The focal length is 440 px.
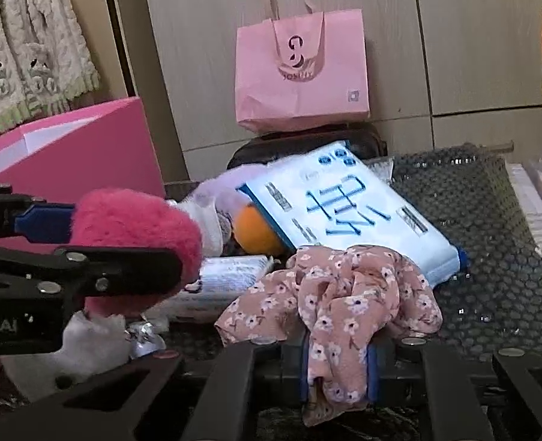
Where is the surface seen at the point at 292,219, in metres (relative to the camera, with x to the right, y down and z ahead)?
(0.012, -0.001, 0.258)

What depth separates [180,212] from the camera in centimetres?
19.2

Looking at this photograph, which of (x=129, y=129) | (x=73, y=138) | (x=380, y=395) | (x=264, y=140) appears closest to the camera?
(x=380, y=395)

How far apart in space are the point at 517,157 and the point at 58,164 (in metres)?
1.15

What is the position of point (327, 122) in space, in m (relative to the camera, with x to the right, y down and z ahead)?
(0.128, -0.227, 1.020)

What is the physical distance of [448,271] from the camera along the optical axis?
235 millimetres

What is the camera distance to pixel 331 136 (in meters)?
1.00

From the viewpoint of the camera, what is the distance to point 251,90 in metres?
1.03

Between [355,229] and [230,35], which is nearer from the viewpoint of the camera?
[355,229]

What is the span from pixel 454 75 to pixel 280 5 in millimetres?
479

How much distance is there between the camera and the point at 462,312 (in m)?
0.21

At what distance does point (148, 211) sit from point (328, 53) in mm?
888

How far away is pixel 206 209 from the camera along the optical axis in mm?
318

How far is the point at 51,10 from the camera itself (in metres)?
1.11

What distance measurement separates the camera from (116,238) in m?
0.17

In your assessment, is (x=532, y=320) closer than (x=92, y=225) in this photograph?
No

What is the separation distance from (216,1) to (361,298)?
113.0cm

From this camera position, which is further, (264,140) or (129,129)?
(264,140)

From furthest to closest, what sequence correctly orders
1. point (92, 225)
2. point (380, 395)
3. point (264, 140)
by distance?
point (264, 140) > point (92, 225) > point (380, 395)

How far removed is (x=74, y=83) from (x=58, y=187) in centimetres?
103.5

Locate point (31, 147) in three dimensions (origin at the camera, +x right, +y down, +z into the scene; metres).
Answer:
(-0.306, -0.090, 0.504)

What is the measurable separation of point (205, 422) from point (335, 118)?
0.98 metres

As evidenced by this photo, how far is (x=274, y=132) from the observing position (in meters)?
1.09
